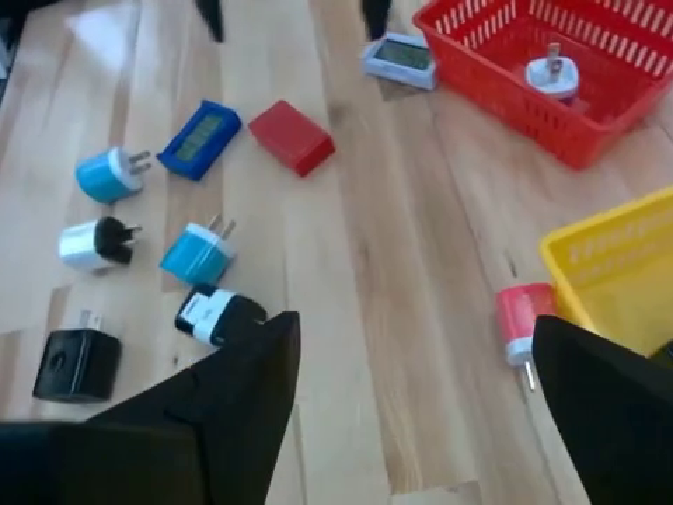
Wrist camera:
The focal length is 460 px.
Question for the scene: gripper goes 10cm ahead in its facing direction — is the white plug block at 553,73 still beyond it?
Yes.
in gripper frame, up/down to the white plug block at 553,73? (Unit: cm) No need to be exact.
6cm up.
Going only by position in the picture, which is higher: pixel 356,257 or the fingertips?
Pixel 356,257.
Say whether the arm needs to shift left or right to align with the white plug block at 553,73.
Right.
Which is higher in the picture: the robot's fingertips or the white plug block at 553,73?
The white plug block at 553,73.
